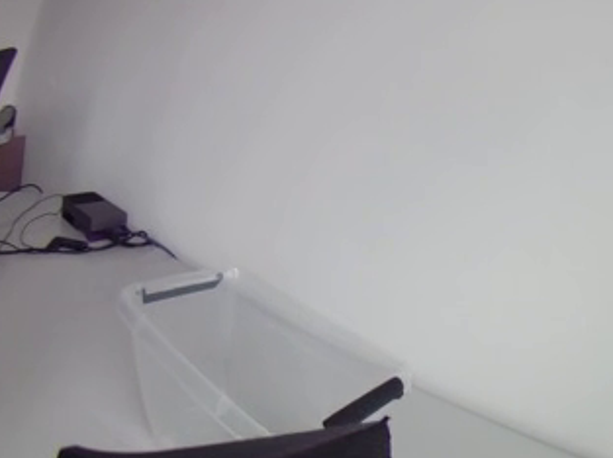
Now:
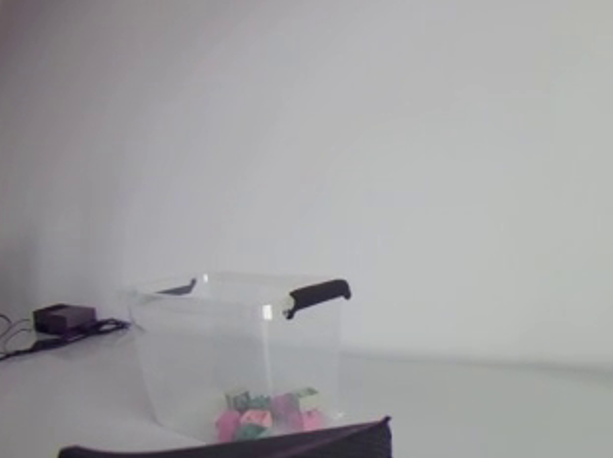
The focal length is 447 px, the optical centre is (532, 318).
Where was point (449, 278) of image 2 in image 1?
[523, 339]
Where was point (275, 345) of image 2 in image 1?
out of view
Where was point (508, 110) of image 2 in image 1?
out of view
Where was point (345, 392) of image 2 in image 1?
hidden
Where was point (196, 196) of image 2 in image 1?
[261, 135]
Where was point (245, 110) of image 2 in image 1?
[341, 53]
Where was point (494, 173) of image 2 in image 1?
out of view
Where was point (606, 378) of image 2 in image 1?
out of view
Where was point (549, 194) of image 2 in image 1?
out of view
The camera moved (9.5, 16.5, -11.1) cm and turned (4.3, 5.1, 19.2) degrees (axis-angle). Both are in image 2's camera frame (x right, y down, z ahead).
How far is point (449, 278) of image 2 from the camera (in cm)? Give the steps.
Same point in image 1: (523, 339)
Lens distortion: small
Corrected for the turn = (523, 339) rotated by (-4.3, -5.1, -19.2) degrees = (497, 381)
Shift in y = 381 - 278 = 103 px
Pixels from centre = 381 - 318 = 63 px
Depth = (focal length * move down - pixels from centre * move ahead) / shift = (447 * 16.5 - 63 * (-11.1)) / 103 = (7375.5 - (-699.3)) / 103 = 8074.8 / 103 = 78.4 cm
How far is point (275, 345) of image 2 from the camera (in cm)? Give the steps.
Same point in image 1: out of view, so can't triangulate
Depth by eye: about 37.2 cm
